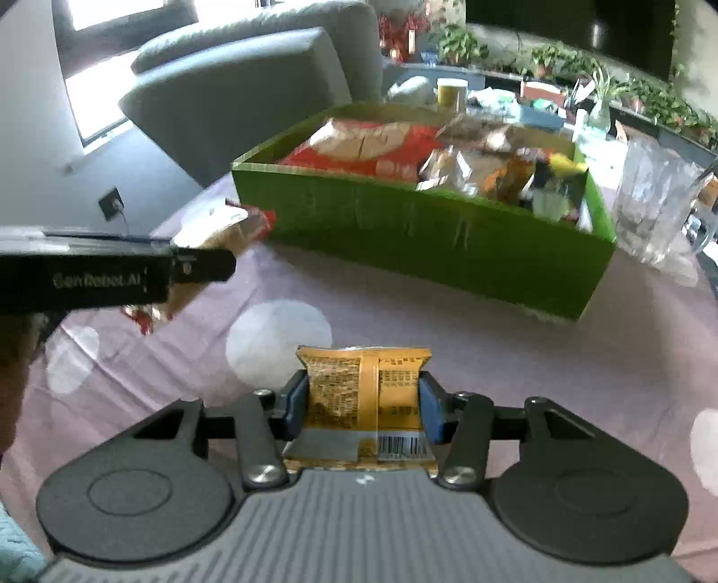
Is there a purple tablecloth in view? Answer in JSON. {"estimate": true}
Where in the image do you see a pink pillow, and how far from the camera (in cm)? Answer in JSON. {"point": null, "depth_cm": null}
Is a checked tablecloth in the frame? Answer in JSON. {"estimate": false}
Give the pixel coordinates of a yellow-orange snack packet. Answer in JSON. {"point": [365, 390]}
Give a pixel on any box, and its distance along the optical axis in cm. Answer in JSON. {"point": [426, 233], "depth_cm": 20.2}
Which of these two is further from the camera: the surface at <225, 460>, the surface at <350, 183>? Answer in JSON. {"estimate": "surface at <350, 183>"}
